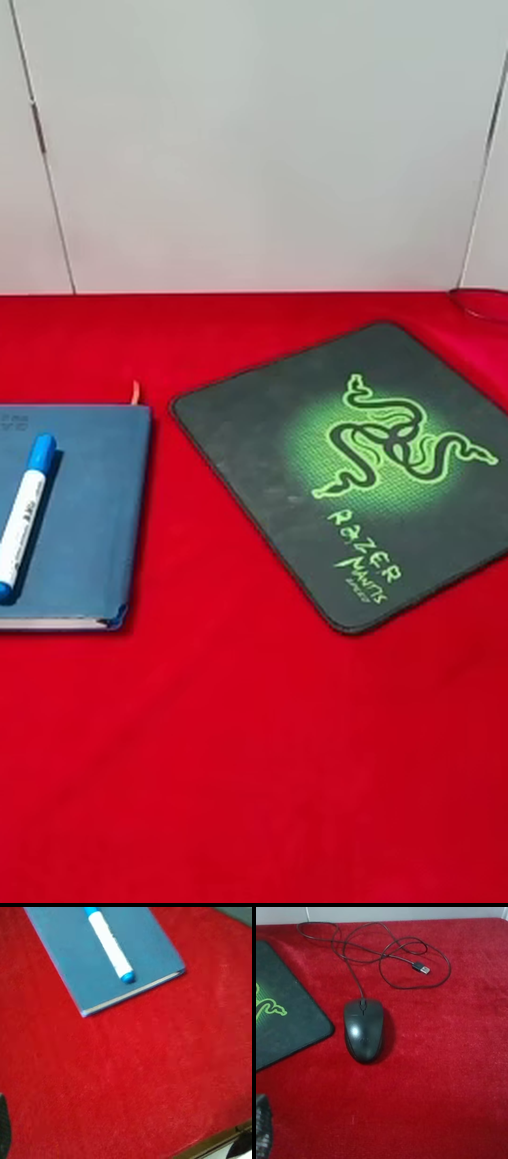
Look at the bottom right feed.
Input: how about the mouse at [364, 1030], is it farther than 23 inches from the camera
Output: no
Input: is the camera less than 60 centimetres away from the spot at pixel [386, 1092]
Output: yes
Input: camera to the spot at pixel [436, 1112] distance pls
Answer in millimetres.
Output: About 344 millimetres from the camera.
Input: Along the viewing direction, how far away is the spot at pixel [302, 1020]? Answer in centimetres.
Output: Its depth is about 42.8 centimetres.
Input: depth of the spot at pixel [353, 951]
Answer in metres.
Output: 0.561 metres.
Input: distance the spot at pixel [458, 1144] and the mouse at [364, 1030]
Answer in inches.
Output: They're about 7.5 inches apart.
